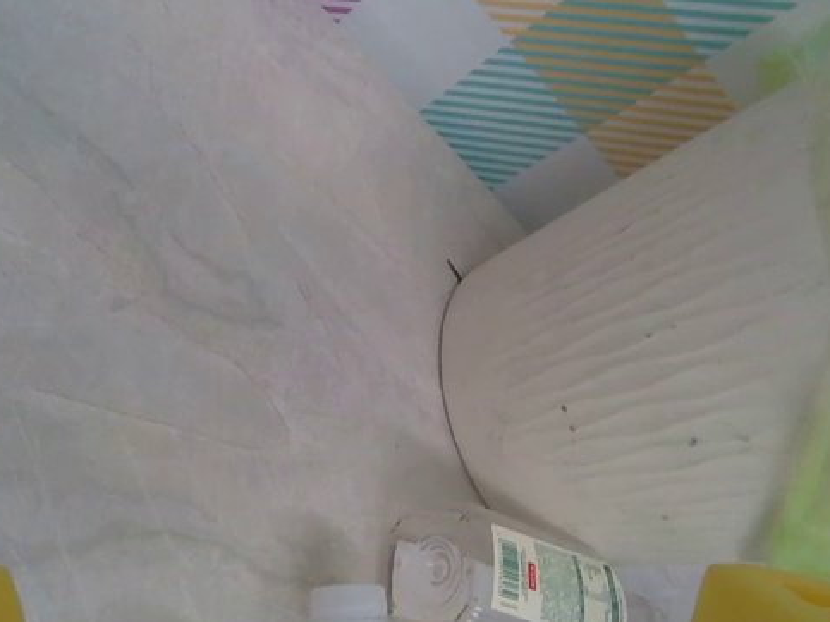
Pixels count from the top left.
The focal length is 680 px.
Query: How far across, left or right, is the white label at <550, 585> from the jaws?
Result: Right: 0.094 meters.
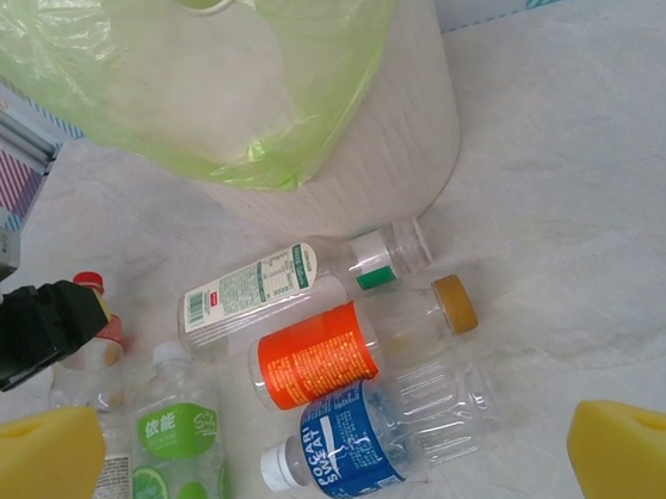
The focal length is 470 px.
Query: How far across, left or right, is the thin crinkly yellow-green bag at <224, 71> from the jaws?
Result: Left: 0.050 meters.
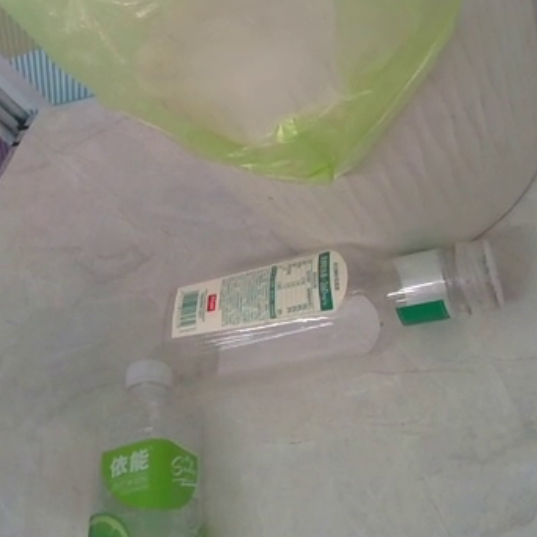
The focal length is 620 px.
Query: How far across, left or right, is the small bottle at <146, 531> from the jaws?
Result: Left: 0.053 meters.
